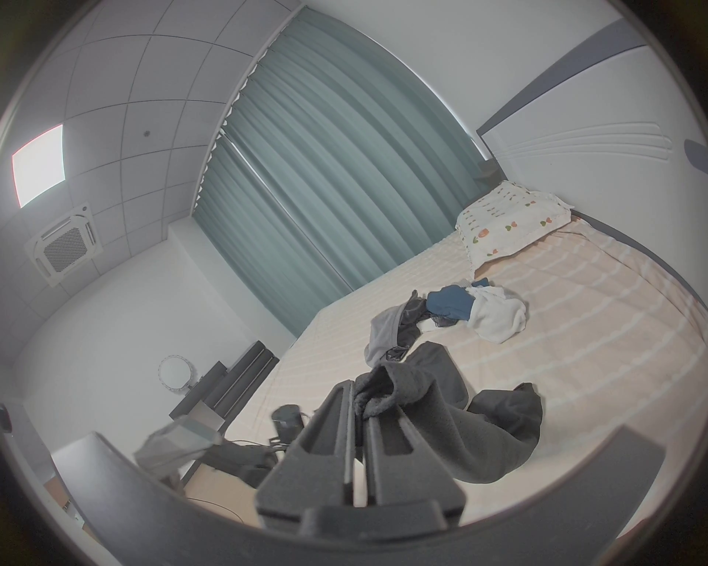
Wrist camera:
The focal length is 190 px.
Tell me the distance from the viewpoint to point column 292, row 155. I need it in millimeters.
The camera sees point column 292, row 155 at a depth of 1557 mm.
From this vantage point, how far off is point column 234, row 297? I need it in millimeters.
From the viewpoint of this photo, point column 234, row 297 is 2691 mm away.
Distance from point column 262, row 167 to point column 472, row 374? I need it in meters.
Going straight from point column 472, row 374 to point column 262, row 167 covers 2.332 m.
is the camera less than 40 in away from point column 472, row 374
yes
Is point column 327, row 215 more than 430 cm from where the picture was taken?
no
